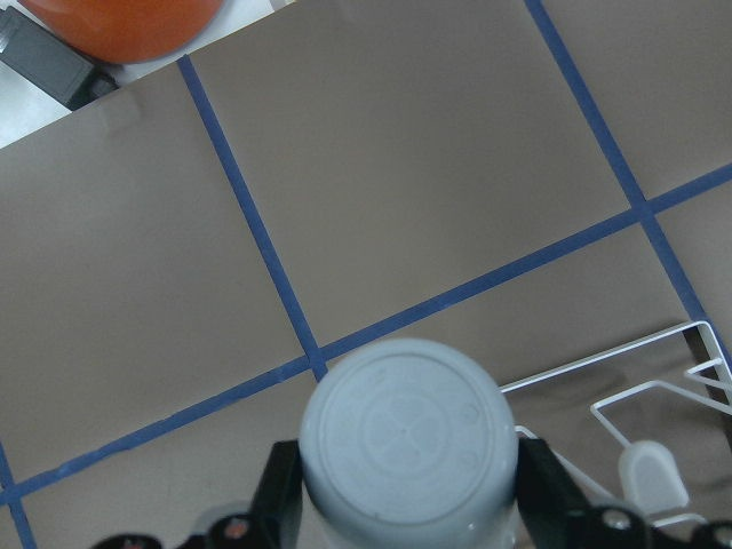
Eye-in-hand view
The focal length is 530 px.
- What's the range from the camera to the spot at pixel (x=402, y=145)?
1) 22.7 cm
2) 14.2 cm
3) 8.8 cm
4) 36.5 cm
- 4
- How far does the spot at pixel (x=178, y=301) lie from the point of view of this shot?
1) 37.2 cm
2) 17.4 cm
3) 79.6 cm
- 1
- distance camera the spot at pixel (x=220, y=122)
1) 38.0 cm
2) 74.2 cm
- 1
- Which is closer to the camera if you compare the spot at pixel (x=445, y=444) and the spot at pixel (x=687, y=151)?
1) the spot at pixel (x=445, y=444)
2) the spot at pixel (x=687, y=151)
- 1
